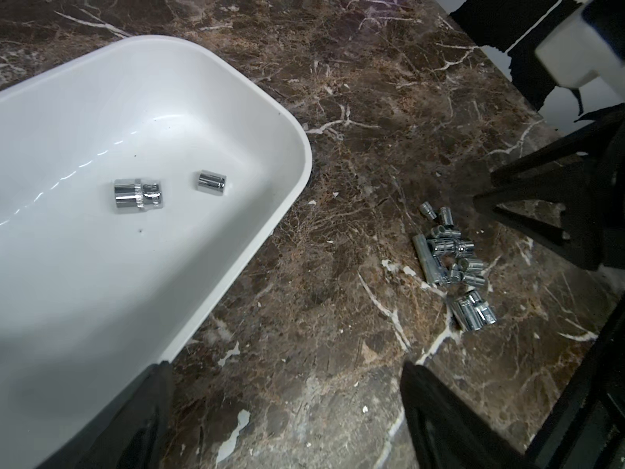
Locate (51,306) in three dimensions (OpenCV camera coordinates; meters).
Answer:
(-0.164, 0.042, 0.152)

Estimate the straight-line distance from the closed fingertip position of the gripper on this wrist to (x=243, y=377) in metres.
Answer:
0.103

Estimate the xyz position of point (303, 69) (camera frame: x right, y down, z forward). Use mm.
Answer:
(-13, -195, 327)

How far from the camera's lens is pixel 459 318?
0.835 feet

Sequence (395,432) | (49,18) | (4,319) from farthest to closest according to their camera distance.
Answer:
1. (49,18)
2. (395,432)
3. (4,319)

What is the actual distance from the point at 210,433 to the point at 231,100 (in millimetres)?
223

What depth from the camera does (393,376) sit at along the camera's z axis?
0.718ft

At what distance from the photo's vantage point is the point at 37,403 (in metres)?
0.135

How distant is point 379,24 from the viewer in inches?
17.30

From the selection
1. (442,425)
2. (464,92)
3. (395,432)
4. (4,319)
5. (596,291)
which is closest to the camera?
(442,425)

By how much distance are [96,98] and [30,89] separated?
38 millimetres

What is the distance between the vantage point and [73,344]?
0.150 metres

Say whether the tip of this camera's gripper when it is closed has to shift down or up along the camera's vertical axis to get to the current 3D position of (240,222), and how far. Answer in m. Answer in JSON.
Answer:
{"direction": "up", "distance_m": 0.057}

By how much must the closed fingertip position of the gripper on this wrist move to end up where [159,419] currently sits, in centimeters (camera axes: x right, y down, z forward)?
(-4.1, 0.8, -1.3)

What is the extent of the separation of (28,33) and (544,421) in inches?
22.54

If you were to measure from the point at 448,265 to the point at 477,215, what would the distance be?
0.090 m

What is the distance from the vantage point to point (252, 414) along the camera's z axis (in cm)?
17.4

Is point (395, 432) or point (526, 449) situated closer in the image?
point (395, 432)

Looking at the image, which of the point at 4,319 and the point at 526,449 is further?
the point at 526,449

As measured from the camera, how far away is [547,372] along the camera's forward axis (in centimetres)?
27.4

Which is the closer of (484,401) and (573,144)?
(573,144)

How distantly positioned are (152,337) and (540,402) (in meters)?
0.331

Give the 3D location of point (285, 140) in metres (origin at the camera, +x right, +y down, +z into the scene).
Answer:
(-0.022, -0.069, 0.204)

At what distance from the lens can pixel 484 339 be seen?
0.865 ft

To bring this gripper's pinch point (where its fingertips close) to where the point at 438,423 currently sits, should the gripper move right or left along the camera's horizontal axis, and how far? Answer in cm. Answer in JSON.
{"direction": "right", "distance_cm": 4.4}

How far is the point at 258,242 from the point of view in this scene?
15.0 cm

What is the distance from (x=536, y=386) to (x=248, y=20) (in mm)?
492
